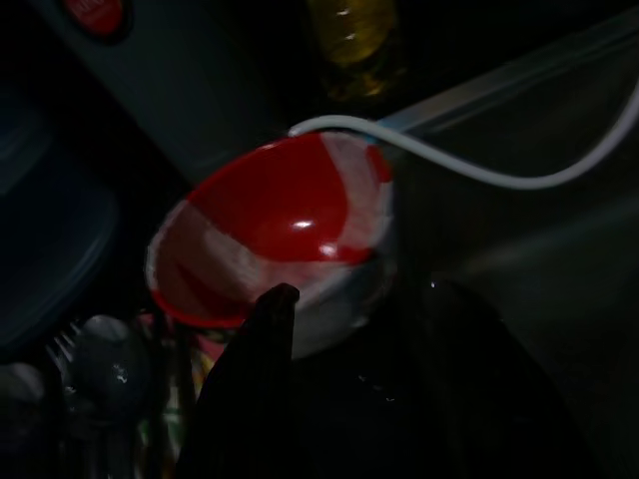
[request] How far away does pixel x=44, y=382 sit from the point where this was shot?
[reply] 23.9 cm
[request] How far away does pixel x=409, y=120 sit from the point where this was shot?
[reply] 35.0 cm
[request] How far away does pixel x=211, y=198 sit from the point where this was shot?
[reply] 25.2 cm
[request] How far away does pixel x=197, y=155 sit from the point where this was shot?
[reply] 31.6 cm
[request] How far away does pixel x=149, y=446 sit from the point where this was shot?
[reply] 20.5 cm
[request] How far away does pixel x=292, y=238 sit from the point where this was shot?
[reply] 27.0 cm
